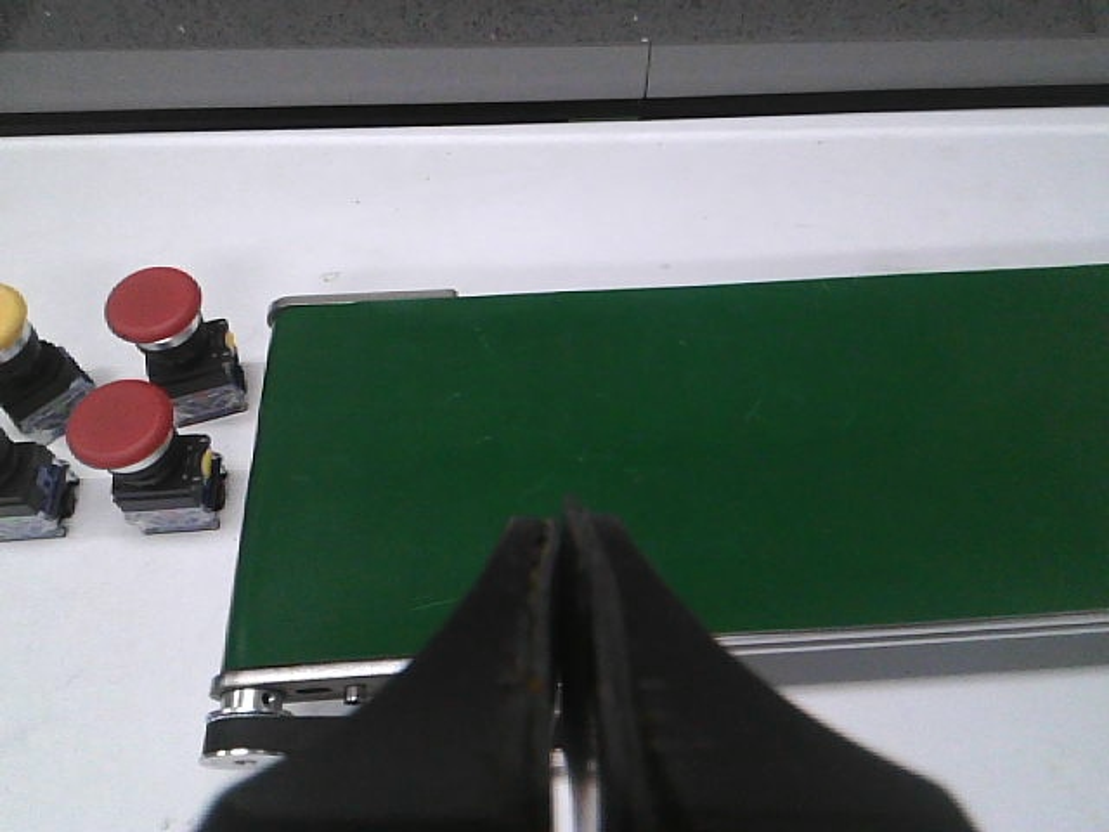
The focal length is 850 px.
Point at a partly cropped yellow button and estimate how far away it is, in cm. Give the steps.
Pixel: (12, 307)
Edge pixels: (13, 290), (13, 344)
Size in pixels = 344 − 290 = 54 px
Real size ≈ 2.3 cm
Depth = focal length × real size ÷ size in pixels = 850 × 2.3 ÷ 54 = 36.2 cm
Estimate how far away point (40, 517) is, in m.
0.354
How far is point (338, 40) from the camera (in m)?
0.469
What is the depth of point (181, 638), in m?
0.348
